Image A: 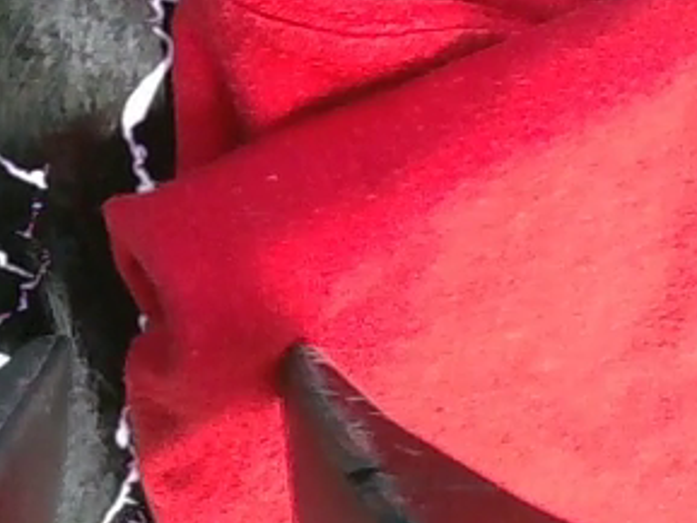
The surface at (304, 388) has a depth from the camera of 12.5 centimeters.
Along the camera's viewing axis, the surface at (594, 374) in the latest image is 18.1 centimeters out.
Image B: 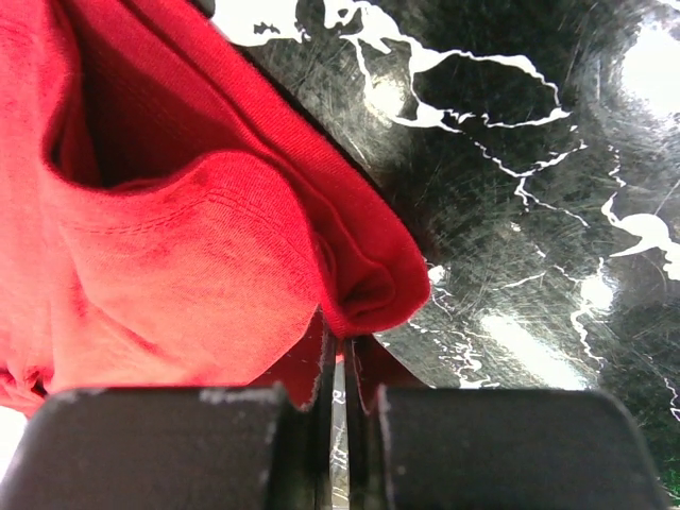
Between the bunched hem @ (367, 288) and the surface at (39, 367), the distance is 33.0 centimeters.
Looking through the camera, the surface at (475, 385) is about 15.8 centimeters away.
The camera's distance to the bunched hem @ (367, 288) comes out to 12.8 centimeters.
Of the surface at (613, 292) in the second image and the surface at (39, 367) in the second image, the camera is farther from the surface at (39, 367) in the second image.
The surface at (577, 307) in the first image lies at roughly 17.1 centimeters from the camera.
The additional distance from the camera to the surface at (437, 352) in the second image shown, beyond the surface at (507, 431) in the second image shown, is 12.0 centimeters.
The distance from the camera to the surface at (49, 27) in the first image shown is 12.9 centimeters.
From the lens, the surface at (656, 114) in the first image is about 16.0 centimeters away.
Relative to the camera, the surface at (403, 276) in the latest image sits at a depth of 12.3 centimeters.
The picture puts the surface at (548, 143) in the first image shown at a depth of 14.9 centimeters.
